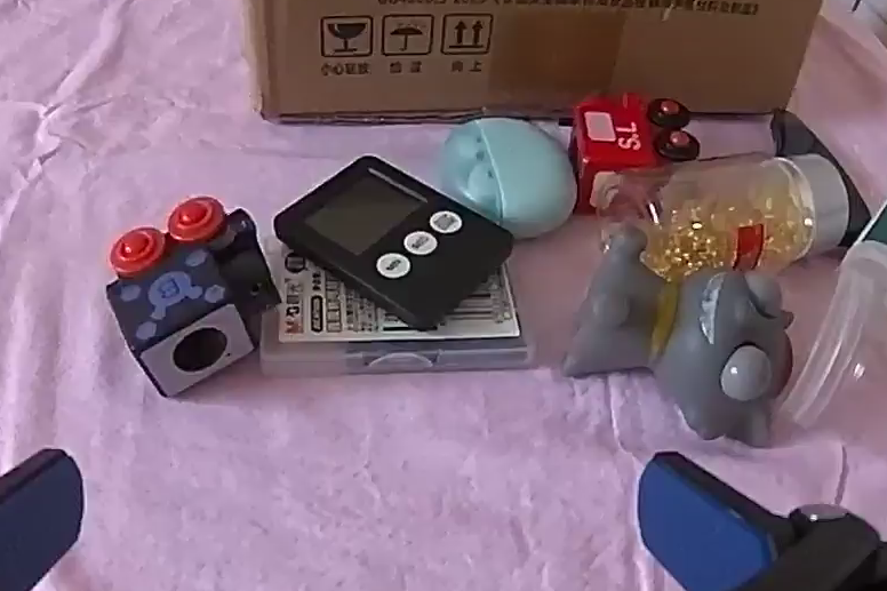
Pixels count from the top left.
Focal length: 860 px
I need the width of the cube toy at (x=190, y=290). Round it. Reply in plain English.
Answer:
Just about 2 inches.
